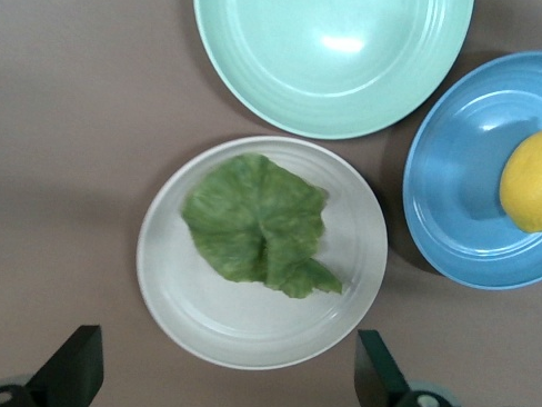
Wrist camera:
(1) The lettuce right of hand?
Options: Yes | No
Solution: Yes
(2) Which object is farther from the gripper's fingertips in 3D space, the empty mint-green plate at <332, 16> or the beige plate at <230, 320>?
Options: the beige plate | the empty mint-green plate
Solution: the empty mint-green plate
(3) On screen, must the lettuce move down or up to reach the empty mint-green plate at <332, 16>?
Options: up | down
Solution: up
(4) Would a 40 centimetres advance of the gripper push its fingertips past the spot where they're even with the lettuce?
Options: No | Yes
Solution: Yes
